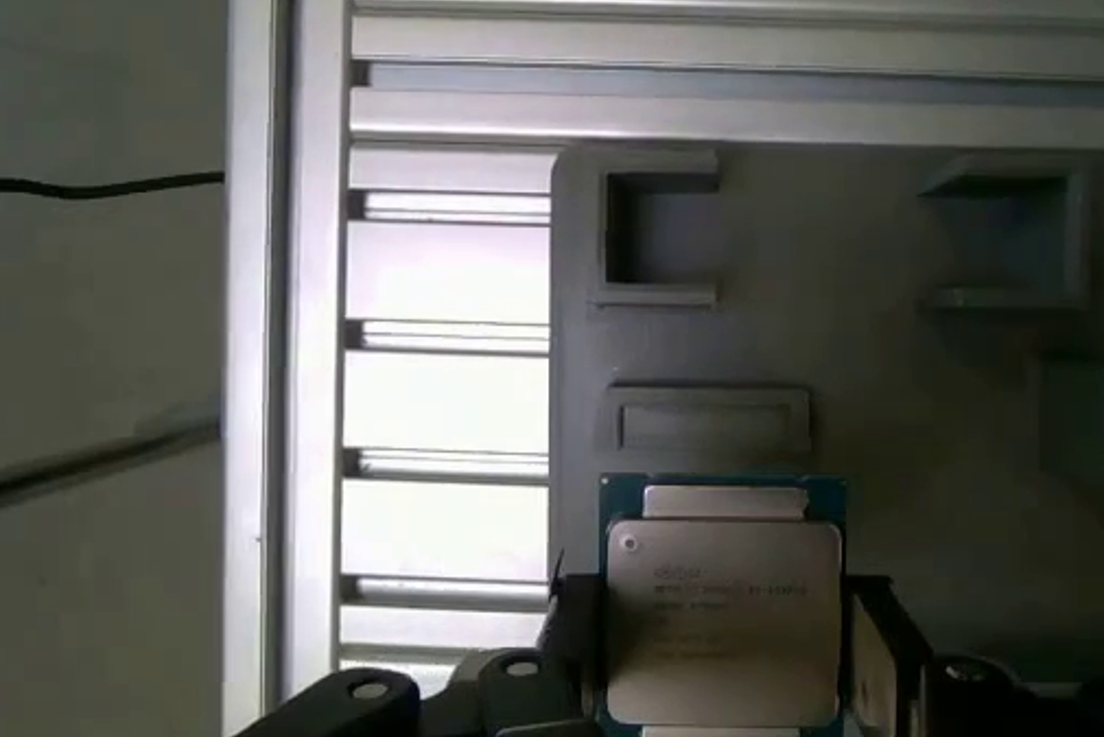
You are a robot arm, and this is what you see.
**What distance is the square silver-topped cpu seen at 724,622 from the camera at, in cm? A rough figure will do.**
16 centimetres

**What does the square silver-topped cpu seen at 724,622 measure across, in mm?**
42 millimetres

